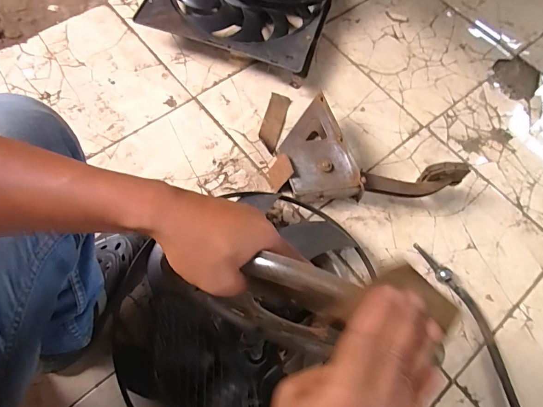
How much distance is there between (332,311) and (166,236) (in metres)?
0.14

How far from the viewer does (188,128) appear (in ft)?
2.71

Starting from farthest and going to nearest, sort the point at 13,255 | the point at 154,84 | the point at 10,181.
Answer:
the point at 154,84 > the point at 13,255 > the point at 10,181

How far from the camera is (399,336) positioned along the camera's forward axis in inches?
10.15

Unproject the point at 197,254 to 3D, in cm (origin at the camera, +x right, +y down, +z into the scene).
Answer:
(-5.4, 3.7, 26.3)

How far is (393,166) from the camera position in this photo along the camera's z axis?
0.83 meters

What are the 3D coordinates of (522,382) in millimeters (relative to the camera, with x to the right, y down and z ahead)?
(466, 333, 676)

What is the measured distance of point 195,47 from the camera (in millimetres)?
904

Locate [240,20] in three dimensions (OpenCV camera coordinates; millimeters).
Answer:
(-80, -466, 916)

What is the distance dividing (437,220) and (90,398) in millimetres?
746

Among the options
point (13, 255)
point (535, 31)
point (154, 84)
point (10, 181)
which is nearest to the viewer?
point (10, 181)

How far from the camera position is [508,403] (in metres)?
0.65

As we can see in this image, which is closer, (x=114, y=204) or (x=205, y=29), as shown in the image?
(x=114, y=204)

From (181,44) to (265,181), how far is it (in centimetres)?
42.4

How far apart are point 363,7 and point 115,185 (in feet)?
3.27

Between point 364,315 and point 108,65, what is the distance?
859 mm

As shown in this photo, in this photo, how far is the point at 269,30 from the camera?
0.95m

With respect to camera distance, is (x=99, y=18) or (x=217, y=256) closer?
(x=217, y=256)

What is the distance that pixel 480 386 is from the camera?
66.2 centimetres

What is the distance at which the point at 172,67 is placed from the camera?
88.3 centimetres

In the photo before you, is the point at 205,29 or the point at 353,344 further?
the point at 205,29

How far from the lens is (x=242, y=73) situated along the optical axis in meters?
0.90

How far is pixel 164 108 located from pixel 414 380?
2.500 feet
